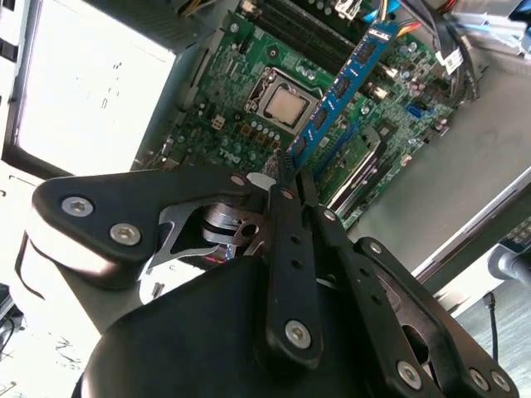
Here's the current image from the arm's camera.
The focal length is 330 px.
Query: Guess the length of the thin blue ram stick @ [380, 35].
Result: 3.0 in
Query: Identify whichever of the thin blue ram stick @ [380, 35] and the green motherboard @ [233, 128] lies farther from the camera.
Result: the green motherboard
